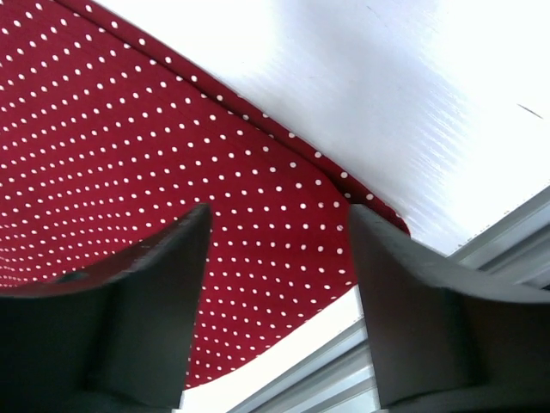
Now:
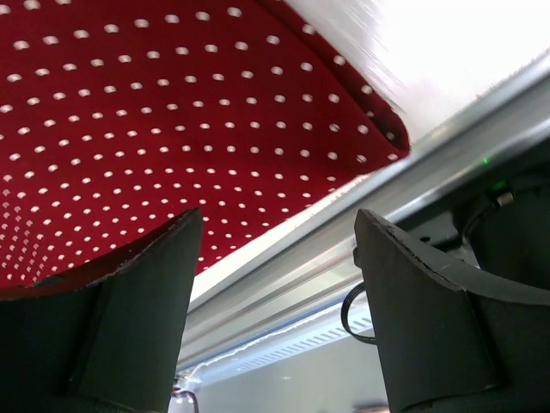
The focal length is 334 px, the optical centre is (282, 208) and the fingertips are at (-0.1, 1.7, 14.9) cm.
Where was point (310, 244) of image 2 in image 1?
[349, 362]
